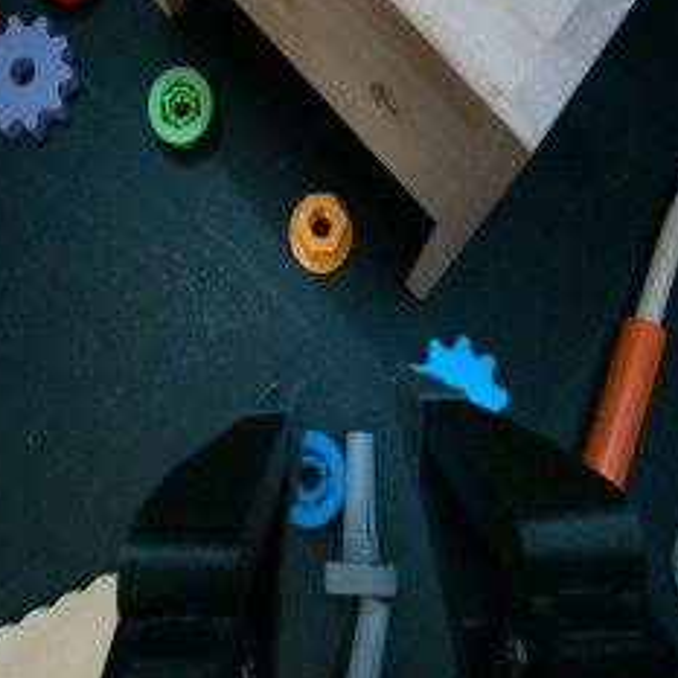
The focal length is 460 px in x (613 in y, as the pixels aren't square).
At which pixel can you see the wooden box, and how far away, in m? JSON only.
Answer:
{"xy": [464, 68], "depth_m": 0.129}

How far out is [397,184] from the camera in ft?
0.85

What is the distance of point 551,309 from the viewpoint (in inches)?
10.02

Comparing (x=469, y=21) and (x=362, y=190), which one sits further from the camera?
(x=362, y=190)

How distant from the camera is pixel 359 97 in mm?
180

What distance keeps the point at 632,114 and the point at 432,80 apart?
0.661 ft

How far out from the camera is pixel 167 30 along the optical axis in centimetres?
26.5

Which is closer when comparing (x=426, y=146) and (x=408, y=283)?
(x=426, y=146)

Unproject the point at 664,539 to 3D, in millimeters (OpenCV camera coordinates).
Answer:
(169, 78, 239)

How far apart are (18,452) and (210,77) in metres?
0.19

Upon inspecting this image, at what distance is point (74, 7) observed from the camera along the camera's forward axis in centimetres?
26.3

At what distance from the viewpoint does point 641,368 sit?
0.772ft

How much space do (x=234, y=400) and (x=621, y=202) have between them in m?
0.23

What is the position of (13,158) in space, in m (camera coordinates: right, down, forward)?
(-0.184, -0.076, 0.250)

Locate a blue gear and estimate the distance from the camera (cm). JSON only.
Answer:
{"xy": [312, 478], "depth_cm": 23.5}

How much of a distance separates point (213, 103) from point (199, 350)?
0.356ft

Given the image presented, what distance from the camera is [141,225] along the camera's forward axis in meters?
0.25

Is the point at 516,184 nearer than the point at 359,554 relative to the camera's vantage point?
No

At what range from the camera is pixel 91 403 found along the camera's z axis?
0.770 feet
